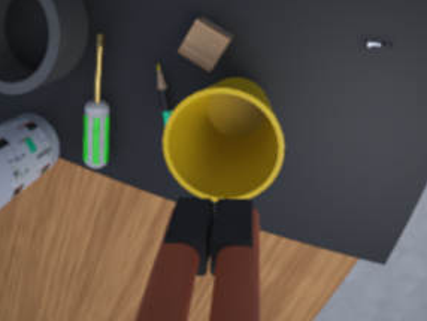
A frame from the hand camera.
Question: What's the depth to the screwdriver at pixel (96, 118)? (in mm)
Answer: Approximately 325 mm

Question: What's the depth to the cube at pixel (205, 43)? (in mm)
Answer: Approximately 285 mm

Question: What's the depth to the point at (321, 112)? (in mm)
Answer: Approximately 317 mm

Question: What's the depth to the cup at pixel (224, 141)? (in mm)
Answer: Approximately 322 mm

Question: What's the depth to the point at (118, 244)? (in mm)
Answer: Approximately 392 mm

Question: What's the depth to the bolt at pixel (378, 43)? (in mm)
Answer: Approximately 286 mm

